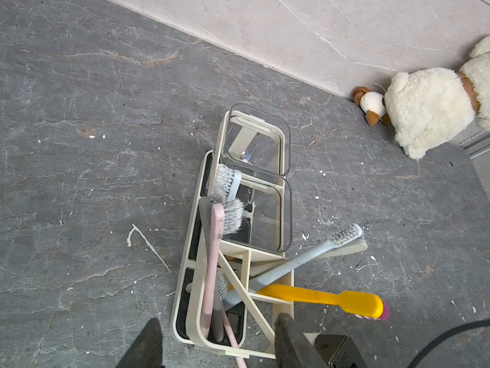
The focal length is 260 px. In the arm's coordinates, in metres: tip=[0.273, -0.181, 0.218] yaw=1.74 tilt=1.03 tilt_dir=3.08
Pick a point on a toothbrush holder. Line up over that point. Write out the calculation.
Toothbrush holder: pixel (183, 287)
Going straight down, the gripper lands at: (150, 342)
Error right in the image ≈ 0.028 m
Error up in the image ≈ 0.050 m
Image right, in the arm's axes = (cos(yaw), sin(yaw)) = (cos(1.74), sin(1.74)) = (-0.168, 0.986)
Image up, in the arm's axes = (-sin(yaw), cos(yaw)) = (-0.986, -0.168)
Move = error right × image right + error up × image up = 0.028 × (-0.168, 0.986) + 0.050 × (-0.986, -0.168) = (-0.054, 0.019) m
New position = tip + move = (0.273, -0.181) + (-0.054, 0.019) = (0.219, -0.162) m
Length of the move = √((-0.054)² + 0.019²) = 0.057 m
Already lined up (within 0.02 m)? 0.057 ≥ 0.02, so no
